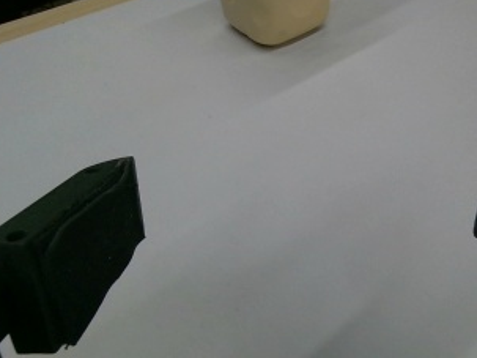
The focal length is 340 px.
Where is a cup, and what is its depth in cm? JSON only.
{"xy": [276, 8], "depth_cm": 27.4}
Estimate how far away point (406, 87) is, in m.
0.266
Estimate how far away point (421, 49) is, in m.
0.298
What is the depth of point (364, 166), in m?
0.218
